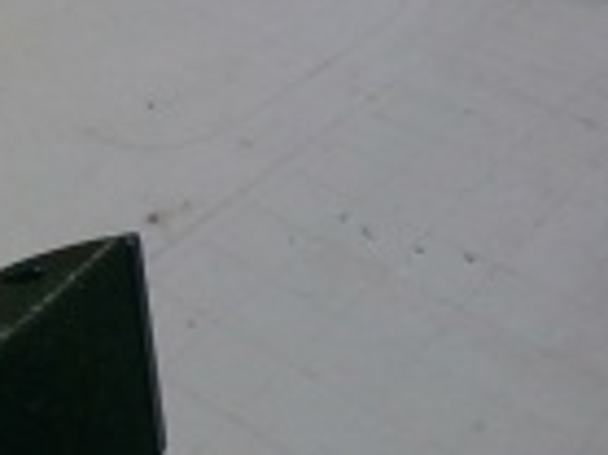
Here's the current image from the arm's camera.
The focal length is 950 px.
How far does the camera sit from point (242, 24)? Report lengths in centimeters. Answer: 36.9 centimeters
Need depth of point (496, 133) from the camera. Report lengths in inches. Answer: 12.1 inches
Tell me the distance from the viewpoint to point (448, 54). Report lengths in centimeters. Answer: 34.6 centimeters
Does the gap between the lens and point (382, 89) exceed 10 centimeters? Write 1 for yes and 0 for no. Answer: 1
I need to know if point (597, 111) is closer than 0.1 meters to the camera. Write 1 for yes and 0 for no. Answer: 0
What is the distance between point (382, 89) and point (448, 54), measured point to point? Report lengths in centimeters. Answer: 3.4 centimeters
